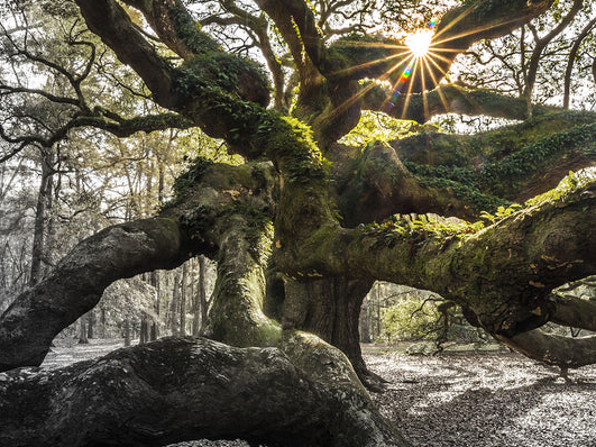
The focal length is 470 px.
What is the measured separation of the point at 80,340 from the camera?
3127 centimetres

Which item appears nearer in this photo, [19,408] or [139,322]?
[19,408]

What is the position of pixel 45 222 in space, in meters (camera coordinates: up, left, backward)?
(0.19, 7.21, -15.46)

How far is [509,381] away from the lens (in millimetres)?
9603

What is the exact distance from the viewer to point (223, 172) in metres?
7.50

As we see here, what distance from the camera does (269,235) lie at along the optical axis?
627 centimetres

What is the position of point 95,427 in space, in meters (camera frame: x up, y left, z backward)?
(-0.85, 0.83, -2.34)

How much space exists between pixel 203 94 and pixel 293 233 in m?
2.69

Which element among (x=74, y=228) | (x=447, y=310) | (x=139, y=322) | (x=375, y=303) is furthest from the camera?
(x=375, y=303)

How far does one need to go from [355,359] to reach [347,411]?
5.76m

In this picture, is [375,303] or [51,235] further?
[375,303]

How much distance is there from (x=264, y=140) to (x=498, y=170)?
369cm

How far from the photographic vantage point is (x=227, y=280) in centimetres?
485

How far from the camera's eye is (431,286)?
13.0 feet

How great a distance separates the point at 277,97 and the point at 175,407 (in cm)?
951

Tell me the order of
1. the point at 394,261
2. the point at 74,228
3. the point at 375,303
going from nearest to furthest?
the point at 394,261 → the point at 74,228 → the point at 375,303

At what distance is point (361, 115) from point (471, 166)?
8.13ft

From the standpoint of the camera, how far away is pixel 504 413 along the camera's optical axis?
22.1 ft

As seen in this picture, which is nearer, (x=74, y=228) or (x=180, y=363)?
(x=180, y=363)

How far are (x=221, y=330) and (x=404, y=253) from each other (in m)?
1.69

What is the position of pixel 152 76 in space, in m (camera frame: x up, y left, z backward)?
(2.07, 1.95, -6.71)

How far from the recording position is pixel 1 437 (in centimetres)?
232

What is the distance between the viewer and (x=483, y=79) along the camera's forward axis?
1004cm
